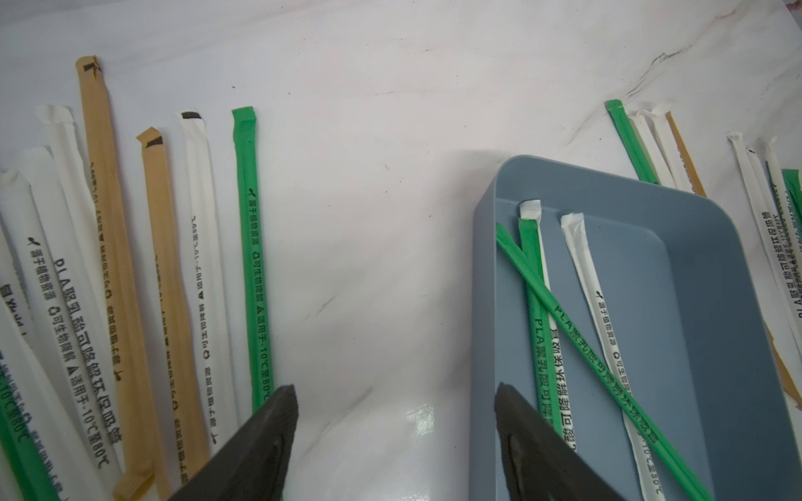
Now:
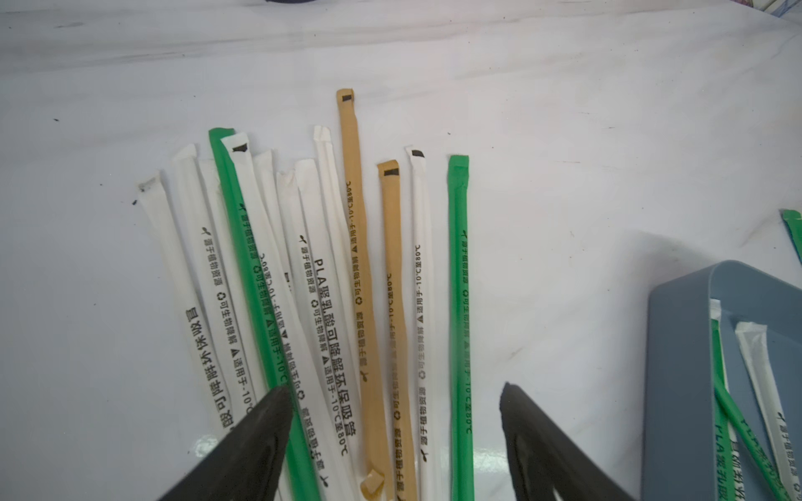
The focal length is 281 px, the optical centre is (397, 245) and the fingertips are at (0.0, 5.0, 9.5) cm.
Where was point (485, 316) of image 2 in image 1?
[288, 273]
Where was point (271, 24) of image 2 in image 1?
out of view
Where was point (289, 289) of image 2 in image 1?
[10, 304]
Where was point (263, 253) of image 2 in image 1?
out of view
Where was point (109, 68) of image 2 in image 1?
out of view
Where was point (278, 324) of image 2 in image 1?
out of view
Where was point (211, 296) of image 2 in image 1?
out of view
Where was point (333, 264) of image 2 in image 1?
[81, 261]
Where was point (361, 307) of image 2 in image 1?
[110, 300]
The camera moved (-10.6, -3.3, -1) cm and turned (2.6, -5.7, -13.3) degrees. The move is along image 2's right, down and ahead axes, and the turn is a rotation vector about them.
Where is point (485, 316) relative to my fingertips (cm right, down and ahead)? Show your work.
Same point in image 1: (288, 273)
Lens distortion: small
Without the rotation = (288, 273) rotated by (-2.6, 5.7, 13.3) degrees = (314, 263)
Shift in x = 314 - 485 = -171 px
Pixels from centre = 314 - 397 = -83 px
Depth = (focal length · move right - pixels from centre · move ahead) / shift = (281 · (-10.6) - (-83) · (-1)) / (-171) = (-2978.6 - 83) / (-171) = -3061.6 / (-171) = 17.9 cm
Right of the camera ≈ 5.6 cm
Down from the camera ≈ 4.2 cm
From the fingertips = (right, down, depth) - fingertips = (5.6, 4.2, 17.9) - (0.0, 5.0, 9.5) = (5.6, -0.8, 8.4) cm
Between the fingers? no
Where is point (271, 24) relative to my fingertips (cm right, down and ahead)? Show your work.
Same point in image 1: out of view, so can't triangulate
Estimated depth ≈ 21.2 cm
Right of the camera ≈ -9.6 cm
Down from the camera ≈ -15.7 cm
From the fingertips = (right, down, depth) - fingertips = (-9.6, -15.7, 21.2) - (0.0, 5.0, 9.5) = (-9.6, -20.7, 11.7) cm
Between the fingers? no
